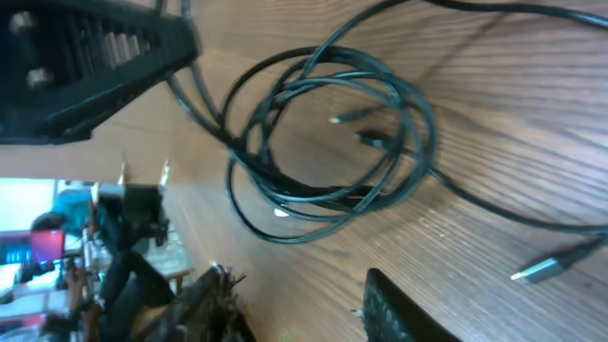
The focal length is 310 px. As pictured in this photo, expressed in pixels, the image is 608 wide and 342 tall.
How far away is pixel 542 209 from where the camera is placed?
186 millimetres

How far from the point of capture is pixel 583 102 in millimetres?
175

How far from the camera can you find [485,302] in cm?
20.8

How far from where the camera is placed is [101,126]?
0.719 meters

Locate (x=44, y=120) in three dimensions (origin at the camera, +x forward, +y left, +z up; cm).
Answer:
(12.0, 10.1, 1.9)

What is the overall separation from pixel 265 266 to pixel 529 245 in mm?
315

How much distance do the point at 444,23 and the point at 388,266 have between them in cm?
20.8

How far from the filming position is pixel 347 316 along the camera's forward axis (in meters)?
0.304

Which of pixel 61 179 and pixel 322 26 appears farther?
pixel 61 179

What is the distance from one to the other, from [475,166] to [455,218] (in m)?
0.040

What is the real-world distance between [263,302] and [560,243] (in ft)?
1.139

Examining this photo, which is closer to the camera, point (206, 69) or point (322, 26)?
point (322, 26)

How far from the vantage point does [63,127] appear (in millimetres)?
131

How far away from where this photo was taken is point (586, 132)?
173 mm

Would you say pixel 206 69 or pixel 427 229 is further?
pixel 206 69

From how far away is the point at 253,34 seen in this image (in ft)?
1.651

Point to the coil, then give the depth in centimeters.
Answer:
(327, 142), 34.3 centimeters

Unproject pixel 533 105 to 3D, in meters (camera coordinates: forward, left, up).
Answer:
(0.194, -0.147, 0.040)
